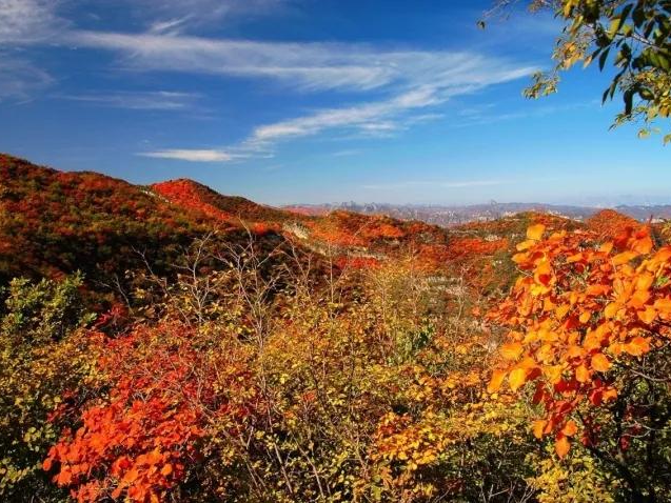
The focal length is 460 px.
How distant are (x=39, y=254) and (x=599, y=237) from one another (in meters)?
25.3

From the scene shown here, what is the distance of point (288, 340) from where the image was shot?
338 inches

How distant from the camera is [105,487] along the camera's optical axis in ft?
21.7

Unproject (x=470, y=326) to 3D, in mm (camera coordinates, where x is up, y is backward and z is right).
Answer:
(-2675, -16428, 4774)

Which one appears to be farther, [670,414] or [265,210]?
[265,210]

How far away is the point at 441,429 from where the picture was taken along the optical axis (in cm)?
699

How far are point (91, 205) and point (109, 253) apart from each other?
7.72 meters

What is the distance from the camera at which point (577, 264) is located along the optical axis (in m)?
4.46

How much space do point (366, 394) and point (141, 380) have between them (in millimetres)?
4210

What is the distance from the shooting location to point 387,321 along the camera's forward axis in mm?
11480

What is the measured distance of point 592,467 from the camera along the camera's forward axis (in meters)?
7.28

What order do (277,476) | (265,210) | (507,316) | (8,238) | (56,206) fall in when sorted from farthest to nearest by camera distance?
(265,210) → (56,206) → (8,238) → (277,476) → (507,316)

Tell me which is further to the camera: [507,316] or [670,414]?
[670,414]

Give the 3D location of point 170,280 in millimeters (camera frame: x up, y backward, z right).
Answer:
(-1650, -25813, -9416)

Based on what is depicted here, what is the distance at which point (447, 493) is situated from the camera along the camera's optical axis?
7.80 meters

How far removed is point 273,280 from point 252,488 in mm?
3588

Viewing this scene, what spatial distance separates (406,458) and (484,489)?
4.28 metres

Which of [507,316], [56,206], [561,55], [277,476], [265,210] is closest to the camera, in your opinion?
[561,55]

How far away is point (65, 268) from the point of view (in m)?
22.5

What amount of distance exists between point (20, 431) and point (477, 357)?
1012 centimetres

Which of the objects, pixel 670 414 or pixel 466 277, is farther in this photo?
pixel 466 277

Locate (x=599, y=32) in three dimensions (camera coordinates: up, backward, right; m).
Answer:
(1.15, -2.45, 1.38)

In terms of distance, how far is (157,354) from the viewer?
9.40m
